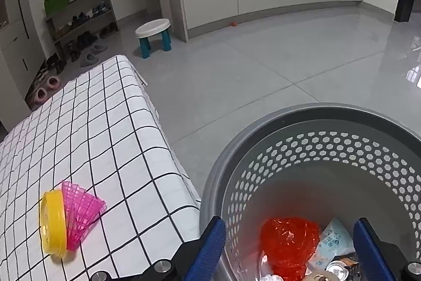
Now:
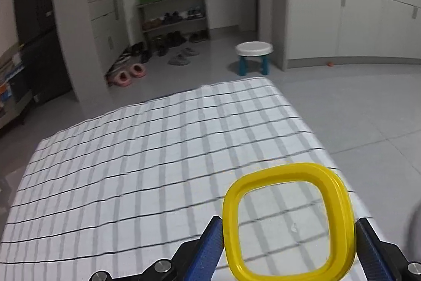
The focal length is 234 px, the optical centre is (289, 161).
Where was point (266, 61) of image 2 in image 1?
[166, 37]
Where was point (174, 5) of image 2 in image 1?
[79, 6]
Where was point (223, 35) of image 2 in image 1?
[131, 22]
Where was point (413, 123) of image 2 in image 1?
[325, 63]
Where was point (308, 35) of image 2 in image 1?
[204, 0]
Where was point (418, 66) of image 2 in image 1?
[333, 8]
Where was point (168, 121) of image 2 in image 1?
[37, 129]
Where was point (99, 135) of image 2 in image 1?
[0, 161]
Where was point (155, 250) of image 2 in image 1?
[22, 247]
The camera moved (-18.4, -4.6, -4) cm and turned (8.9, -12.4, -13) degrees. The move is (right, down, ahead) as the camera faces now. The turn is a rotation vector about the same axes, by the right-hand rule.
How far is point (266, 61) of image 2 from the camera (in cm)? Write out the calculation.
Match in image 1: (166, 37)
Lens distortion: too large to triangulate
Estimated depth ≈ 156.1 cm
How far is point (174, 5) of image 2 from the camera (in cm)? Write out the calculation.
Match in image 1: (79, 6)
Lens distortion: too large to triangulate
Estimated depth ≈ 201.2 cm
